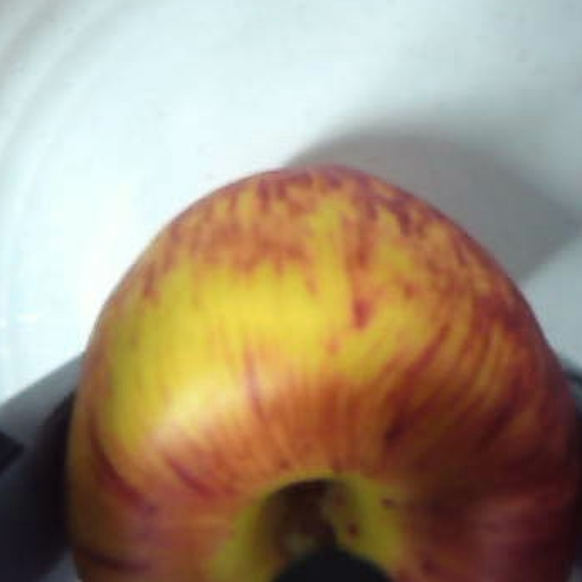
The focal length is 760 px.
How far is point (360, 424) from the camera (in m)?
0.078
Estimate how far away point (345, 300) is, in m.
0.080
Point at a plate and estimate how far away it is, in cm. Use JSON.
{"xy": [562, 21], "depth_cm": 13.1}
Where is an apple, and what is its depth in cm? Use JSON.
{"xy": [318, 370], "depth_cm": 7.7}
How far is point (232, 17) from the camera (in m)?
0.137
